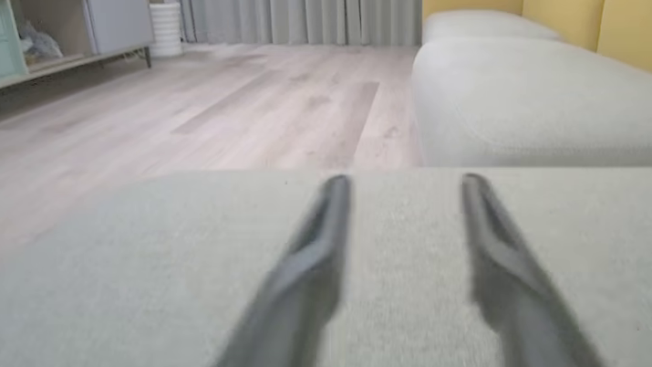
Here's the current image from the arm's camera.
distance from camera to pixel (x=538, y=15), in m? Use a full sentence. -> Pixel (x=538, y=15) appears at a camera distance of 2.16 m.
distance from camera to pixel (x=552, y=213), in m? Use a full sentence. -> Pixel (x=552, y=213) appears at a camera distance of 0.34 m.
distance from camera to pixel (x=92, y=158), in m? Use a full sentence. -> Pixel (x=92, y=158) appears at a camera distance of 1.58 m.
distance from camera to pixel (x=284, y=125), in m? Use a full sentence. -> Pixel (x=284, y=125) appears at a camera distance of 1.81 m.
